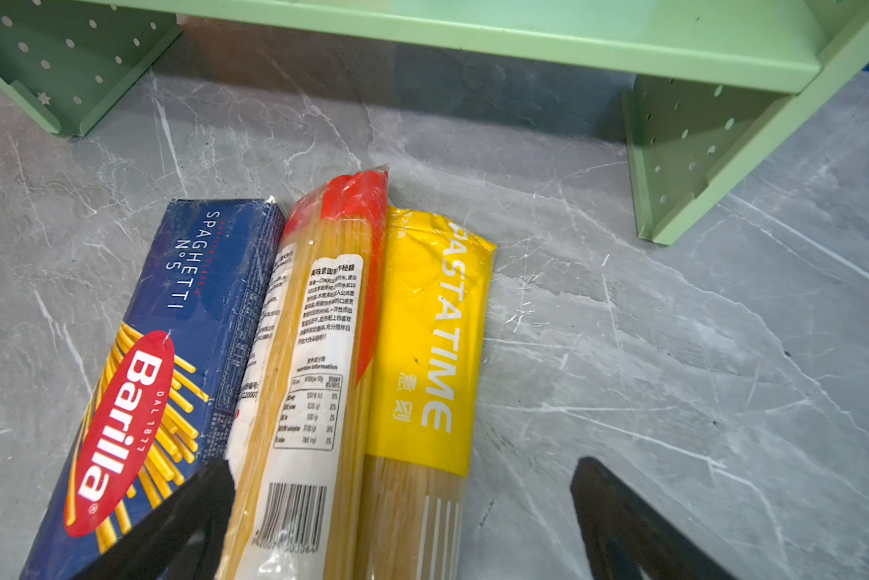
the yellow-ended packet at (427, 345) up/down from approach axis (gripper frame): 2.1 cm down
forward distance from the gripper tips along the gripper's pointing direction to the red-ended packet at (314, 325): 8.3 cm
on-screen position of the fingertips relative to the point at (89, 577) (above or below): above
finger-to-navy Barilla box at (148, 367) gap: 15.1 cm
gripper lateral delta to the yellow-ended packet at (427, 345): 1.3 cm to the right
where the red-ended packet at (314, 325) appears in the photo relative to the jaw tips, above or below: above
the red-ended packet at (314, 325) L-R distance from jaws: 4.5 cm to the left
